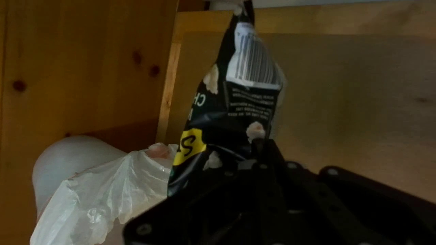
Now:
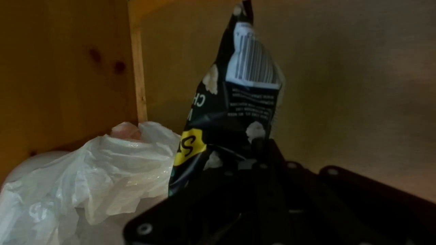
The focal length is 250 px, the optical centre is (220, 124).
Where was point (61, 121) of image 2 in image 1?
[96, 111]
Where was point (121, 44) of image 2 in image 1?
[160, 50]
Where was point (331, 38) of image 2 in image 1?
[342, 118]
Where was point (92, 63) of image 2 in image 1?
[132, 64]
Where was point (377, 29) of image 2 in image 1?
[379, 126]
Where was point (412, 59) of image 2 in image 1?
[398, 159]
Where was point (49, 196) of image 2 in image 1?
[102, 204]
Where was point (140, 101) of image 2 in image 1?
[165, 104]
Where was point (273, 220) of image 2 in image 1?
on the gripper
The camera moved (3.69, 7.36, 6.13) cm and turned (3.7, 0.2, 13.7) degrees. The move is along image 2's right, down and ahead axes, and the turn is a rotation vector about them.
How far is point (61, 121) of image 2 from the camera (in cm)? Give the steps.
In image 1: (96, 111)
Lens distortion: small
Corrected for the turn = (96, 111) rotated by (-3.7, -0.2, -13.7) degrees = (97, 157)
Shift in x = 97 - 61 = 36 px
Pixels from centre = 97 - 220 = -123 px
Depth = (focal length · move right - pixels from centre · move ahead) / shift = (250 · 3.69 - (-123) · 6.13) / 36 = (922.5 - (-753.99)) / 36 = 1676.49 / 36 = 46.6 cm
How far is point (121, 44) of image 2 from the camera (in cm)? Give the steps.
In image 1: (160, 50)
Lens distortion: small
Corrected for the turn = (160, 50) rotated by (-3.7, -0.2, -13.7) degrees = (146, 83)
Shift in y = 83 - 44 = 39 px
Pixels from centre = 83 - 124 = -41 px
Depth = (focal length · move down - pixels from centre · move ahead) / shift = (250 · 7.36 - (-41) · 6.13) / 39 = (1840 - (-251.33)) / 39 = 2091.33 / 39 = 53.6 cm
